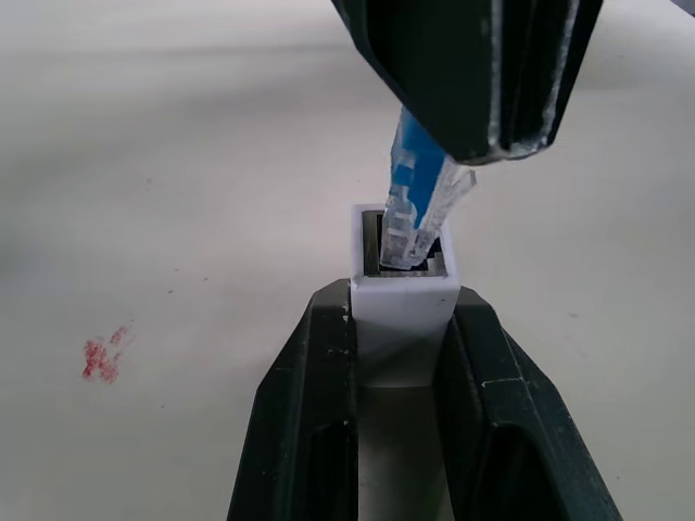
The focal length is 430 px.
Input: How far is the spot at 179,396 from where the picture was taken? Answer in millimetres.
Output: 88 millimetres
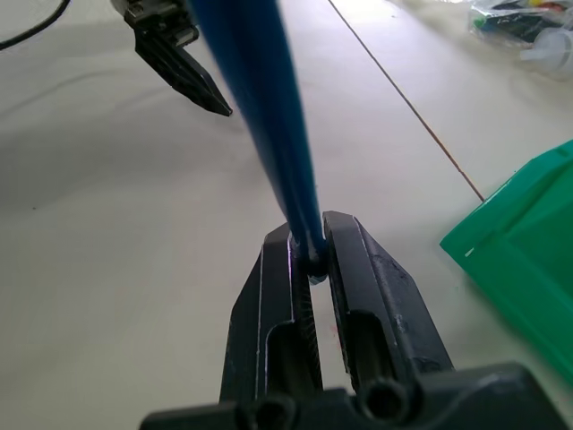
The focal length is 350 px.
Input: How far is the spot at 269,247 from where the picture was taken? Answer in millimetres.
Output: 84 millimetres
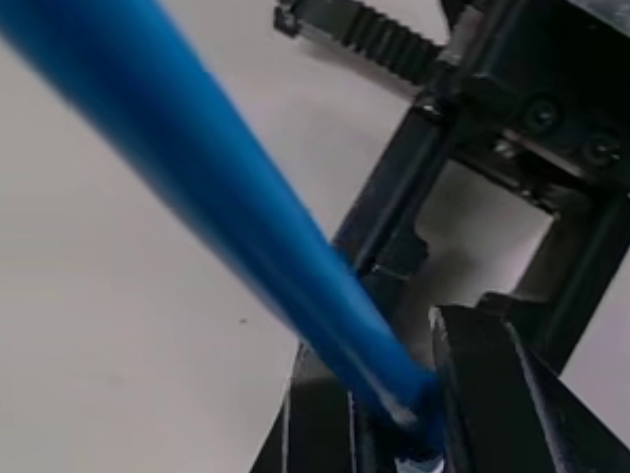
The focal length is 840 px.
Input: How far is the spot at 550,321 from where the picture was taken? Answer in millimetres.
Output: 133 millimetres
